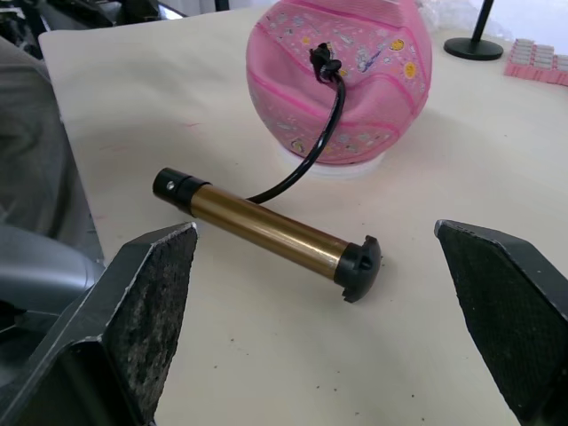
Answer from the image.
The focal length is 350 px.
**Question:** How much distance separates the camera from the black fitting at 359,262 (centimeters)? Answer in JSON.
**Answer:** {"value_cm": 22.0}

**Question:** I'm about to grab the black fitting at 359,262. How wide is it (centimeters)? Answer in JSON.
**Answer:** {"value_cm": 2.6}

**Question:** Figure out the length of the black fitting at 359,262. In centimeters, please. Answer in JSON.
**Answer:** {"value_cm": 4.5}

